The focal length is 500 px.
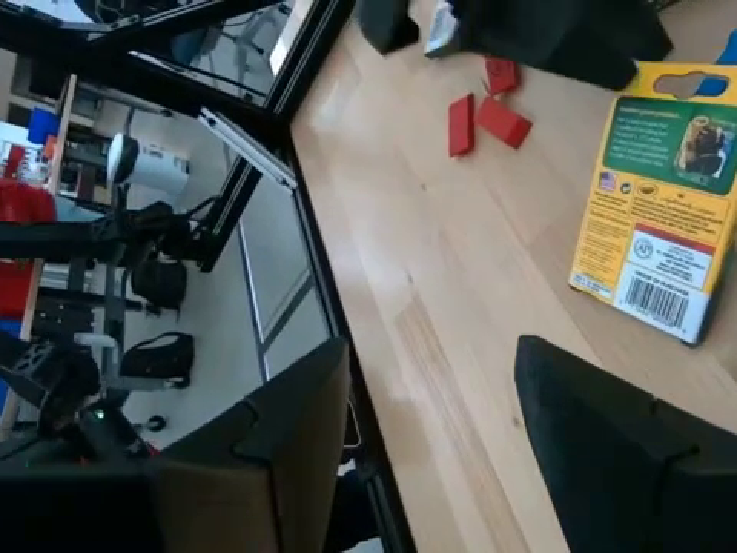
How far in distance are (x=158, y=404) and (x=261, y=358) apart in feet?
5.929

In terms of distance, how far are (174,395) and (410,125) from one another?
3.748 meters

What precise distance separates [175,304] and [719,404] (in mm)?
4119

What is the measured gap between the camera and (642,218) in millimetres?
227

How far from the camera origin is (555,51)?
216mm

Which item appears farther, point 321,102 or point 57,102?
point 57,102

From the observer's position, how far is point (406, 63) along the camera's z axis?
1.519ft

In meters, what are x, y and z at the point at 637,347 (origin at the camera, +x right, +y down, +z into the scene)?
(0.134, 0.035, 0.241)

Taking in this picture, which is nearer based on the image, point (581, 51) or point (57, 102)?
point (581, 51)

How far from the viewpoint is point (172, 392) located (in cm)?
378.7

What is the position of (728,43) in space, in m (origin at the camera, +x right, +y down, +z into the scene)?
(0.163, -0.105, 0.216)

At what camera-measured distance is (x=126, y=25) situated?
54.1 cm

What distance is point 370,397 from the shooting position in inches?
16.47

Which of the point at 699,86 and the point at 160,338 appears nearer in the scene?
the point at 699,86

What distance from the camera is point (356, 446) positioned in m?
0.397

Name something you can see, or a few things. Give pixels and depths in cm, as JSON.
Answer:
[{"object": "tilted box", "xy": [677, 200], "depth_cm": 21.1}]

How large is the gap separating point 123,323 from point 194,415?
3.330 feet

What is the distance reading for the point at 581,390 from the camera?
3.01 inches
